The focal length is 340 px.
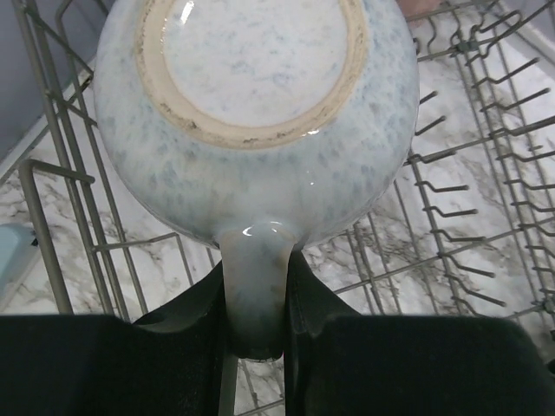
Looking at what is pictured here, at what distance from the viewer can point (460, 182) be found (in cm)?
41.6

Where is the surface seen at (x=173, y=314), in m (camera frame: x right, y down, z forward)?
(-0.025, 0.023, 0.077)

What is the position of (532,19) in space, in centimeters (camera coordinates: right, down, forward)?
(32.1, -24.6, 42.9)

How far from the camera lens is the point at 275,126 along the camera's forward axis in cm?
9.2

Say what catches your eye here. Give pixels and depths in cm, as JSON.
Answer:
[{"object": "mug", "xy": [256, 130], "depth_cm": 9.2}, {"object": "tines", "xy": [460, 188], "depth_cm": 39.2}]

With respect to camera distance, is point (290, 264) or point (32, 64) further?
point (32, 64)

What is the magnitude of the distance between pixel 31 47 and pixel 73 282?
0.240 m

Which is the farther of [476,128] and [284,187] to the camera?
[476,128]

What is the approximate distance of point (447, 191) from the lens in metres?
0.410

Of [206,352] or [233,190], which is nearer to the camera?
[206,352]

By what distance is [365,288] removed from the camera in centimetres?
39.4

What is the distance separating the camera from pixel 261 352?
10.1 centimetres

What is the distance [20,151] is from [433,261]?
19.12 inches

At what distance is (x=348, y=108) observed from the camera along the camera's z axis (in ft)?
0.311

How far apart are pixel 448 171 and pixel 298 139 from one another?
1.252 ft

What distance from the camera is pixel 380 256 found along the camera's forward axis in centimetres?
39.8

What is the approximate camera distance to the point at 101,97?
4.06 inches

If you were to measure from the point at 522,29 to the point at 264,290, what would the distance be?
530mm
